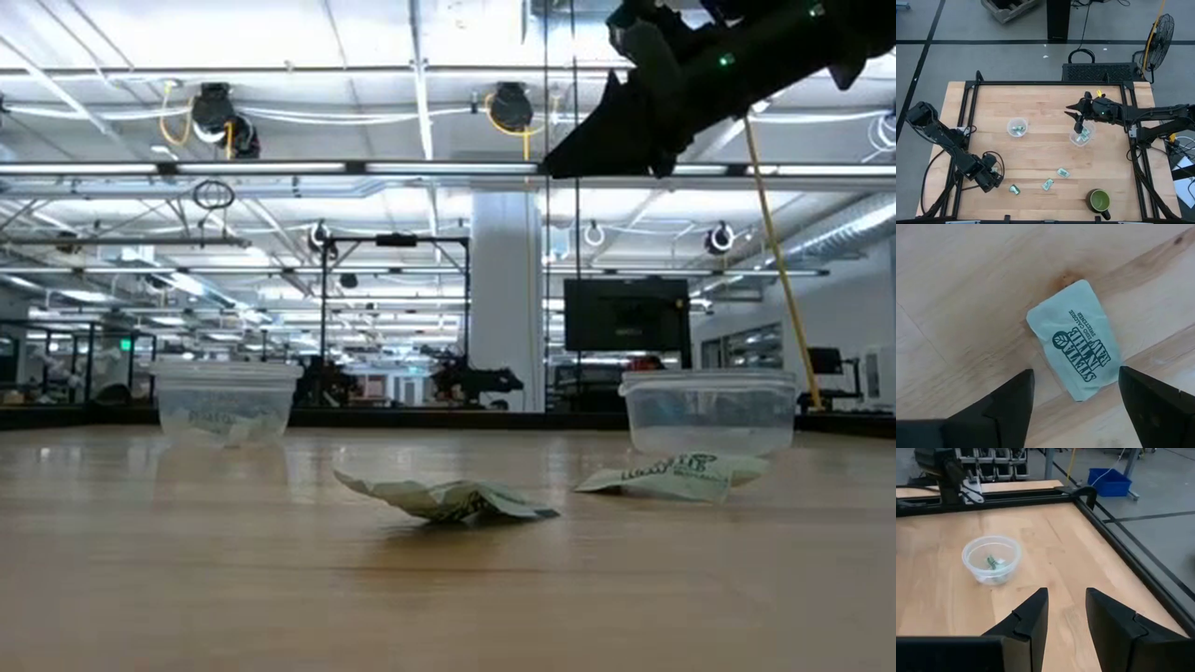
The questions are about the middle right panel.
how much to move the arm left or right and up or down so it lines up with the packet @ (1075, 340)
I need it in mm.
1 mm left; 22 mm up
